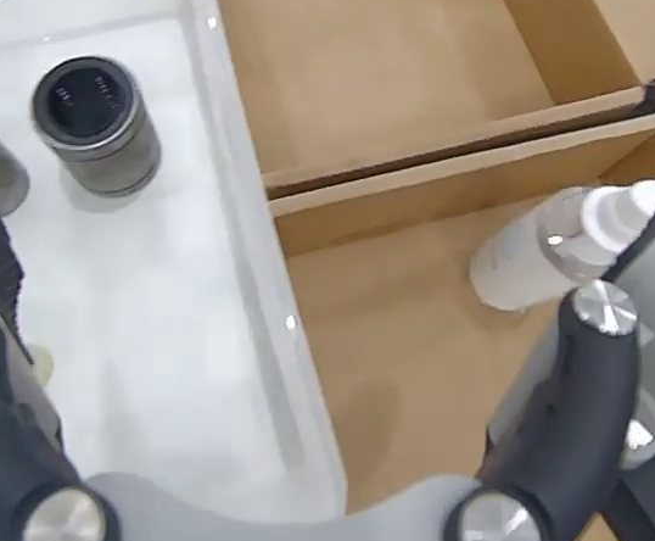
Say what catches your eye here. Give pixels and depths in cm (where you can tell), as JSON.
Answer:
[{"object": "little white bottle", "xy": [543, 251], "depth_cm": 24.5}, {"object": "black ring-shaped bearing", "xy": [93, 123]}]

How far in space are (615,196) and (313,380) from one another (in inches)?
5.02

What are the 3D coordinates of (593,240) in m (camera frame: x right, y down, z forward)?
(0.098, -0.010, 0.220)

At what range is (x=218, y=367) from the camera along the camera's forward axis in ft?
1.03

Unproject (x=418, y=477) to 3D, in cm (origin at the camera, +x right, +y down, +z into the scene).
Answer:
(4.2, 9.8, 30.8)

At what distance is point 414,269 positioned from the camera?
0.33 metres

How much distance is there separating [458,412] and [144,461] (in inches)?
6.14

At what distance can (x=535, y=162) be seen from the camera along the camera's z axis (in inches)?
11.31

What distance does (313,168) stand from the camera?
0.876 feet

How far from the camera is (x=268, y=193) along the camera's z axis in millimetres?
263

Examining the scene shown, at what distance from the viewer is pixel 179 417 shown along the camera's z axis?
0.31m

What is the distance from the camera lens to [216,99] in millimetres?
248

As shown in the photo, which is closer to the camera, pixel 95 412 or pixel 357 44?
pixel 95 412

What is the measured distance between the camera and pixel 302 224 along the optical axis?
0.28 metres

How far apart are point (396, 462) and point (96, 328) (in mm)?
165

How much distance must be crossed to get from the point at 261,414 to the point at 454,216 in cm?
14.7

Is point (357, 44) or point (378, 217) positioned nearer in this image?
point (378, 217)
